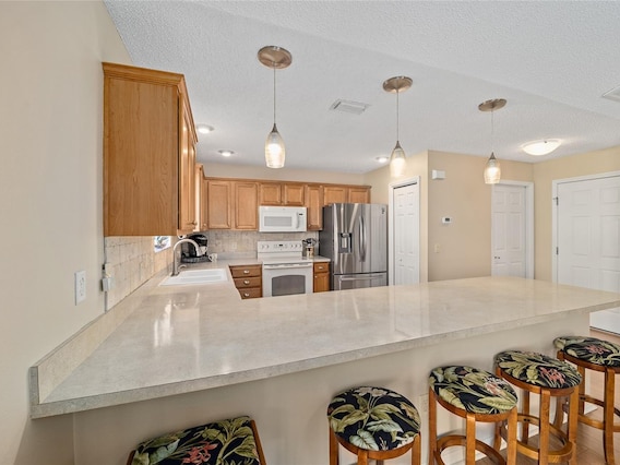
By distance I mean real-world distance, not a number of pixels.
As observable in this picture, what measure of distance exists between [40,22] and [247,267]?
11.3 feet

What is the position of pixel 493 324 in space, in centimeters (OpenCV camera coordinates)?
(86, 43, 126)

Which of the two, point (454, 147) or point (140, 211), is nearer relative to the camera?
point (140, 211)

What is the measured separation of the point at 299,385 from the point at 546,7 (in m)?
2.03

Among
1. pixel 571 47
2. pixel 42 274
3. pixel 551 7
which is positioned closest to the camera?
pixel 42 274

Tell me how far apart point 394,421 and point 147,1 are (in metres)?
2.05

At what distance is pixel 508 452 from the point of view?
1.19 m

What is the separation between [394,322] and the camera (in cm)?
132

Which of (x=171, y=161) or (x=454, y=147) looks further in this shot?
(x=454, y=147)

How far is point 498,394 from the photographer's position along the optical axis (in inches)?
46.6

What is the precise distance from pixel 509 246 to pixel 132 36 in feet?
15.9

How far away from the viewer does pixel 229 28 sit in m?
1.47

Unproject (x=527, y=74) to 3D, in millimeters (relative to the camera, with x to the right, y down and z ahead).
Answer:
(1381, -997, 1709)

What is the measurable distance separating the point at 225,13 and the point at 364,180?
4206 millimetres

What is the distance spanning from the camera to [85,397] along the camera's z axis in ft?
2.64

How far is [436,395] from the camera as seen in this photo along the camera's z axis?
4.36 feet

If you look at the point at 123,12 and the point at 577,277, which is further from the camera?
the point at 577,277

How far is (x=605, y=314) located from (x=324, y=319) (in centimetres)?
430

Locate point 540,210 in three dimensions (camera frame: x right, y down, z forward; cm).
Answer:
(352, -34, 410)

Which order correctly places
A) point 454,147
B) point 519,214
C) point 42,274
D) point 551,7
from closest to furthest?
point 42,274 < point 551,7 < point 454,147 < point 519,214

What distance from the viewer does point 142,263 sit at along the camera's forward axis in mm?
2035

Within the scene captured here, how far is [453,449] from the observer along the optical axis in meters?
1.57

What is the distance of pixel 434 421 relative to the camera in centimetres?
137
